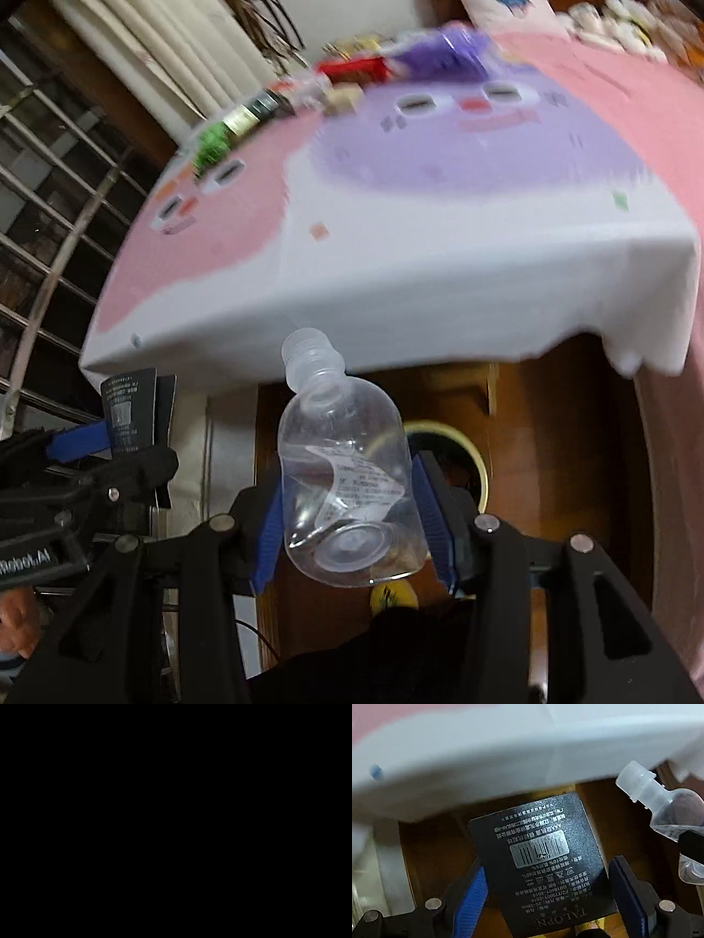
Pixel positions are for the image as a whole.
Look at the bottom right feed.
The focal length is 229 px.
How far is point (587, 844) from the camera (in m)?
0.111
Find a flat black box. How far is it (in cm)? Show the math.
Location: (539, 859)
Edges: (487, 883), (598, 849)
Apparent span = √((598 - 487)² + (883 - 849)²) = 116 px
Physical span ≈ 5.7 cm
Depth = focal length · physical span / apparent span = 229 · 5.7 / 116 = 11.3 cm
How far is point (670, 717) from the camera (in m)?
0.242
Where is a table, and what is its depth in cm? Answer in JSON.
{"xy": [474, 759], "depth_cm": 19.7}
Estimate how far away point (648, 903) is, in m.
0.076
